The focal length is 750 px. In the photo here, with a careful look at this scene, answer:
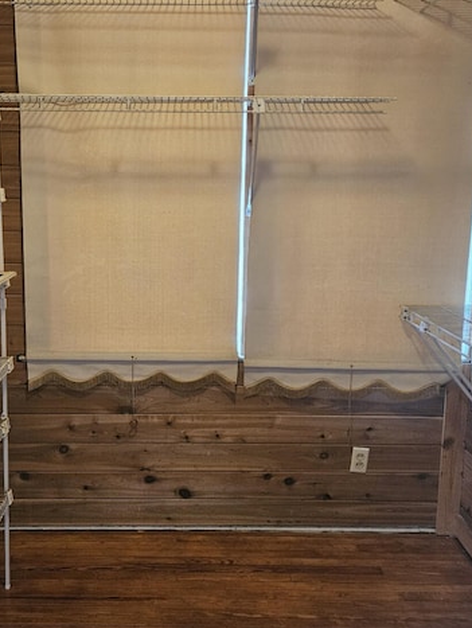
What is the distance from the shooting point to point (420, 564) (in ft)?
8.67

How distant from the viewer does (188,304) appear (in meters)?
2.69

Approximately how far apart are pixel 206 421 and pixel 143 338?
0.39 metres

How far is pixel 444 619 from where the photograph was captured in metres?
2.32

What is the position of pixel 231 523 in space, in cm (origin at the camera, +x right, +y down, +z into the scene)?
(-2, 79, 283)

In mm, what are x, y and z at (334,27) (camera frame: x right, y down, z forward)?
(322, -950, 2568)

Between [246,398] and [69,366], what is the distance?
0.66 metres

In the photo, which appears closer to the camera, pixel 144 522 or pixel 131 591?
pixel 131 591

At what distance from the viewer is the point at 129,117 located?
8.43 ft

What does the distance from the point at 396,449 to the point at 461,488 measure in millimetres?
269

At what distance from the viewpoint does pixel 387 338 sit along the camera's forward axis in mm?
2759

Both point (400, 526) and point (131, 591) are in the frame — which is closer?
point (131, 591)

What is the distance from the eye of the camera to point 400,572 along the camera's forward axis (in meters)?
2.58

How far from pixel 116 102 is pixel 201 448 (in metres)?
1.27

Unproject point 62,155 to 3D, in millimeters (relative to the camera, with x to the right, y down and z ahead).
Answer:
(-598, -545, 2580)

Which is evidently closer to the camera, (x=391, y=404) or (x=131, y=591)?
(x=131, y=591)

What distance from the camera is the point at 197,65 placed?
256 cm

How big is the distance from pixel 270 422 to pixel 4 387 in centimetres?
100

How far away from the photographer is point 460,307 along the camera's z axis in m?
2.74

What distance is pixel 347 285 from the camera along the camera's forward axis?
2717mm

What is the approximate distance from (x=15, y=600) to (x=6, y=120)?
5.22ft
